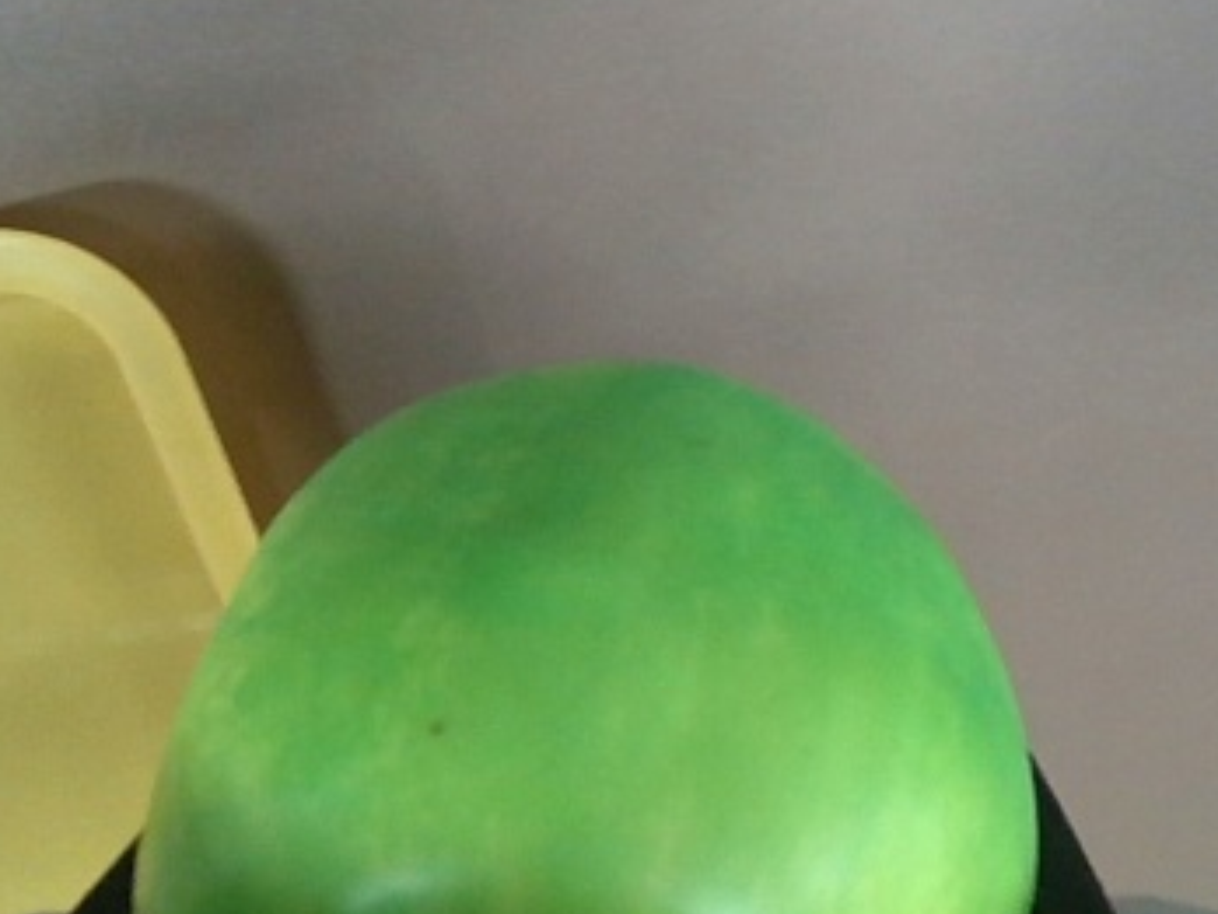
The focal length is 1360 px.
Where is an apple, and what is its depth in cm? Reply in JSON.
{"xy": [593, 803], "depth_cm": 9.5}
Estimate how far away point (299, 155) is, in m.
0.308
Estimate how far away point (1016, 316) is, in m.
0.326
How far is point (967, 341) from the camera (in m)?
0.328
